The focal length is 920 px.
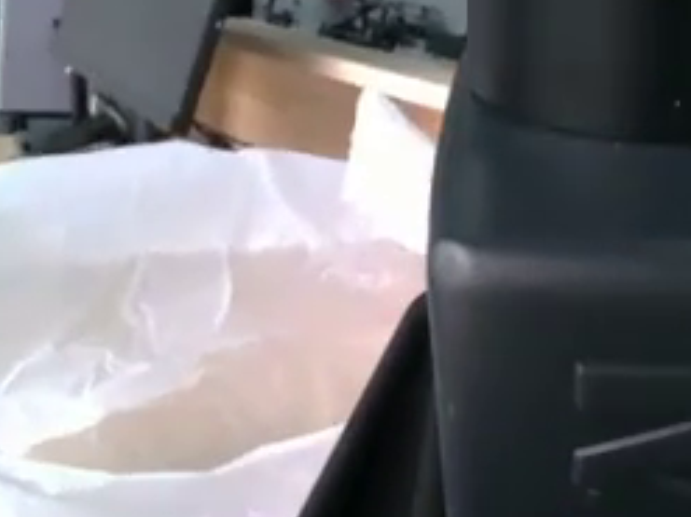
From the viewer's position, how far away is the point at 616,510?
0.065 meters

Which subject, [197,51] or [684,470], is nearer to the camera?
[684,470]

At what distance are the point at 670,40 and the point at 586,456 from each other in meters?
0.030

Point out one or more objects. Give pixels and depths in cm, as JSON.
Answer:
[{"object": "bottle", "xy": [684, 373], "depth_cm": 5.9}, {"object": "shopping bag", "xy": [54, 373], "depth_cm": 43.9}]

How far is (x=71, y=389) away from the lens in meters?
0.448

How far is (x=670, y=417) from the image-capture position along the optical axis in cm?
6.1

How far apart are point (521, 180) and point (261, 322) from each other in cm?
45.3

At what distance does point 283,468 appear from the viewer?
0.313 metres

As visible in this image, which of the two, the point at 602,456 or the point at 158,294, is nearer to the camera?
the point at 602,456

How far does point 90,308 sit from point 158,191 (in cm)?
6.5

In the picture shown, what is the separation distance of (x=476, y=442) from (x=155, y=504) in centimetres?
25.1

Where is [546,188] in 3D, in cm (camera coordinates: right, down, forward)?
(1.4, -0.5, 6.4)

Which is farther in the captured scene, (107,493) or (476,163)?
(107,493)

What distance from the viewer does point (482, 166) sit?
68 mm

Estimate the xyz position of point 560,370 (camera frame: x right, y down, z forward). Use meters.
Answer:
(0.015, 0.008, 0.061)

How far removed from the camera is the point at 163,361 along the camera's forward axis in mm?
487

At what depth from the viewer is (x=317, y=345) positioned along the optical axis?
505mm

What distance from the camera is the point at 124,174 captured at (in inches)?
18.20
